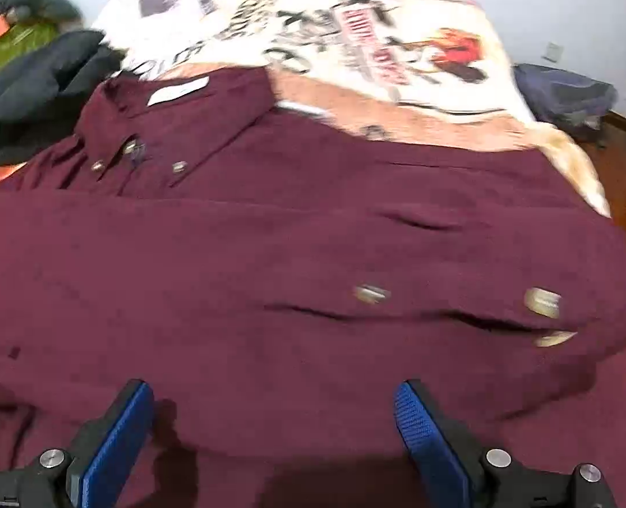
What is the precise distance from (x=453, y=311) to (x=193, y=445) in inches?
4.43

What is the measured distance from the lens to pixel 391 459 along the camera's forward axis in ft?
0.357

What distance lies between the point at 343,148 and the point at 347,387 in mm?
190

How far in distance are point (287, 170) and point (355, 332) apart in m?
0.146

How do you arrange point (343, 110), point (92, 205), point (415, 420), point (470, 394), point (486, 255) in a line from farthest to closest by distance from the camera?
1. point (343, 110)
2. point (92, 205)
3. point (486, 255)
4. point (470, 394)
5. point (415, 420)

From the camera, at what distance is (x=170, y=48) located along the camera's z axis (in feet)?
1.479

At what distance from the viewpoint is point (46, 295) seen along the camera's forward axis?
0.179m

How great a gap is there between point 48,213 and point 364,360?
10.28 inches

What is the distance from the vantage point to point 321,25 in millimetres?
469

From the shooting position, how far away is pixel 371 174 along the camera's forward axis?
0.237 meters

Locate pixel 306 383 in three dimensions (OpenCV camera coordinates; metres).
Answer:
(-0.002, 0.048, 0.127)

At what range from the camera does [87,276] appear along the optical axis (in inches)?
7.42

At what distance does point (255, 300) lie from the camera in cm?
15.6

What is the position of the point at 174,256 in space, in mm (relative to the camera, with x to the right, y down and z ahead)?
(-78, 0, 193)

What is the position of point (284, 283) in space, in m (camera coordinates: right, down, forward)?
(-0.012, 0.013, 0.156)

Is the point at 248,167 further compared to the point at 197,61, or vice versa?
the point at 197,61

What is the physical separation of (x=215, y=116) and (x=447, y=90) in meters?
0.281

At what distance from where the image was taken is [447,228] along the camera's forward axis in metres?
0.158

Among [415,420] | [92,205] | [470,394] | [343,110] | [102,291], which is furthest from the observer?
[343,110]

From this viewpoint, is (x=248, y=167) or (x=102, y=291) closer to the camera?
(x=102, y=291)

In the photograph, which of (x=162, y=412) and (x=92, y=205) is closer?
(x=162, y=412)

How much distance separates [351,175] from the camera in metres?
0.240

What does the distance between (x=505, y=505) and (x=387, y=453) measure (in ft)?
0.206
